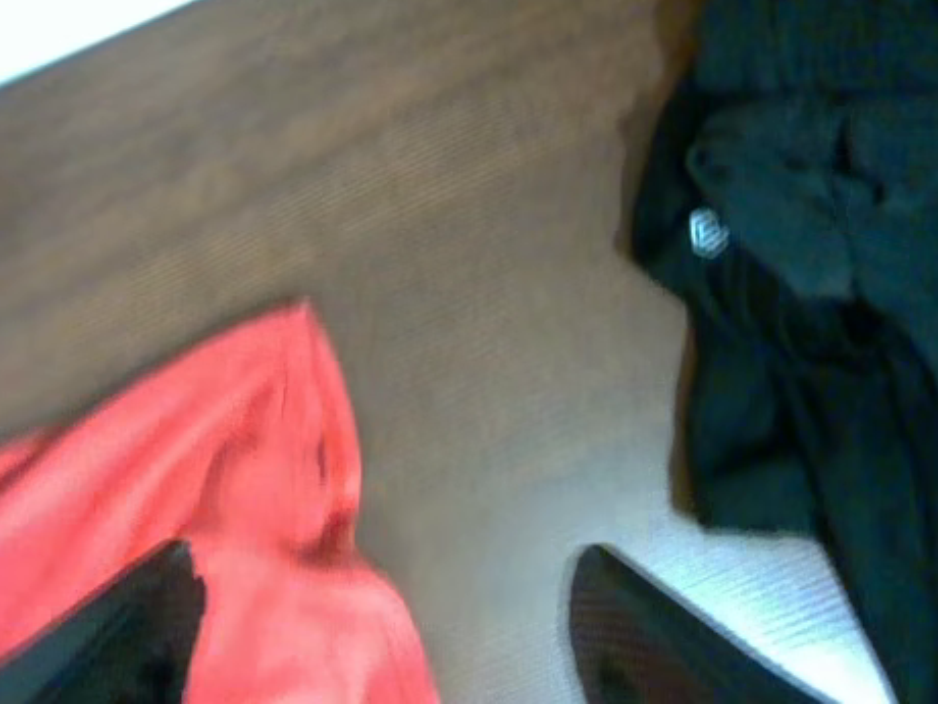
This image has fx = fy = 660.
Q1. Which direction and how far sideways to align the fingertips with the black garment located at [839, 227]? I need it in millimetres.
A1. 206 to the right

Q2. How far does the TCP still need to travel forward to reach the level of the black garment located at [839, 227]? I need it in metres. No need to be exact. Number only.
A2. 0.22

